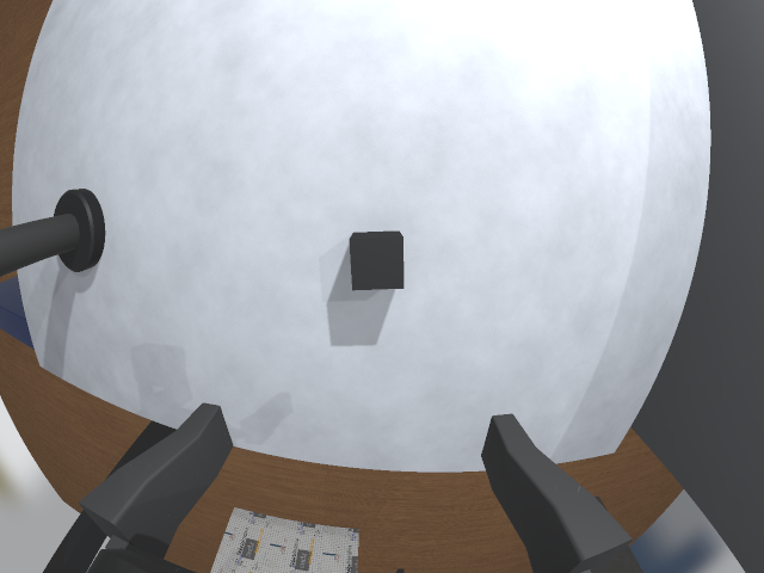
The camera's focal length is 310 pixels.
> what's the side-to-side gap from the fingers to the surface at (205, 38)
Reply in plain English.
14.6 centimetres left, more or less.
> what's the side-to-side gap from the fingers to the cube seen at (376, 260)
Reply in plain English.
0.6 centimetres right, more or less.
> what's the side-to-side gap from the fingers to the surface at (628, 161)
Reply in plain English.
24.9 centimetres right, more or less.
